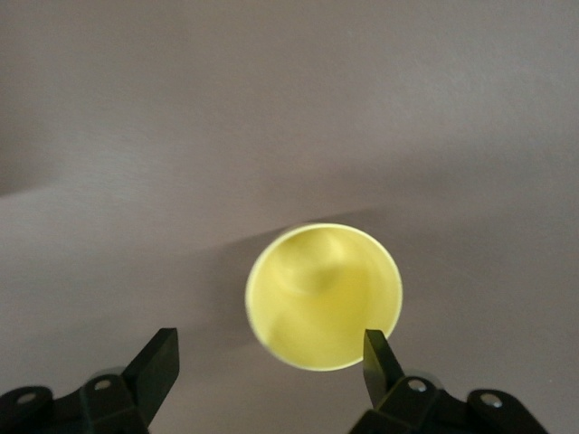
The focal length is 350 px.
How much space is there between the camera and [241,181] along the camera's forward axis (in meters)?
0.242

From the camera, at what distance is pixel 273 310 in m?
0.205

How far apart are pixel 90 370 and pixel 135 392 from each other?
0.173m

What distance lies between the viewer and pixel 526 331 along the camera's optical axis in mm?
268

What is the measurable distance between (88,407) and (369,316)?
14.5cm

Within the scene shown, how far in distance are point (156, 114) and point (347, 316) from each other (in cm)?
18.1

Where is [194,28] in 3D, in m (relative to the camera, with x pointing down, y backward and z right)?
(-0.127, -0.229, -0.064)

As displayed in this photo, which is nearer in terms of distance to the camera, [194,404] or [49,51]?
[49,51]

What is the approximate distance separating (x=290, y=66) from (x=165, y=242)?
148mm

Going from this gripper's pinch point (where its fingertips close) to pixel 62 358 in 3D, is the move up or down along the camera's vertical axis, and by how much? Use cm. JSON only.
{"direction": "down", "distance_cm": 3.6}

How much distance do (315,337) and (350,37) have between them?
0.643 feet

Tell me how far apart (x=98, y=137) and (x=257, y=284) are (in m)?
0.152

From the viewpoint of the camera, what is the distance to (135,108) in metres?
0.232

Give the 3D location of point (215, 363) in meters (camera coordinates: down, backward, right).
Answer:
(0.105, -0.256, -0.056)

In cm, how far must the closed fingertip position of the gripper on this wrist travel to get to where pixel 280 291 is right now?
7.3

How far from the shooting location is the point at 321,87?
0.238 metres

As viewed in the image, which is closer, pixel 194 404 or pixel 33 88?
pixel 33 88

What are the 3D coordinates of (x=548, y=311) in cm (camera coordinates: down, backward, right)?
(7.0, -26.7, 19.7)

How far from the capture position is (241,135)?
0.782ft

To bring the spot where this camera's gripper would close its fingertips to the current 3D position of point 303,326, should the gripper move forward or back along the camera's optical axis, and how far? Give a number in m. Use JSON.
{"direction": "forward", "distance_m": 0.046}

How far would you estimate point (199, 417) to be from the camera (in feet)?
0.855

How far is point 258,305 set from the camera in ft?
0.586

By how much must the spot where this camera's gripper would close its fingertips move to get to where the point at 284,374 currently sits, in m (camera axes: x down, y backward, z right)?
(0.053, -0.096, 0.004)

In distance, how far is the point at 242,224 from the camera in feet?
0.806
